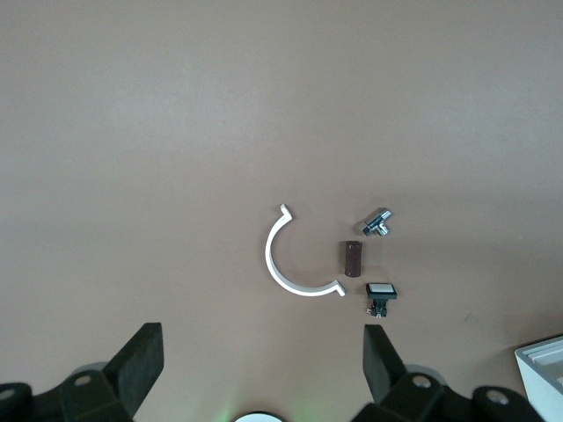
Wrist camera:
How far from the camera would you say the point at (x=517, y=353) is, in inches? 25 in.
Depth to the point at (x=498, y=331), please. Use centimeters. 65 cm.
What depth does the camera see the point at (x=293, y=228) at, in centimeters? 63 cm.
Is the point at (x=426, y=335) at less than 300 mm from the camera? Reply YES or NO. NO.
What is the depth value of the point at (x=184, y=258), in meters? 0.65 m.
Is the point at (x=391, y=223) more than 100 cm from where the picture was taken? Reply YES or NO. NO.
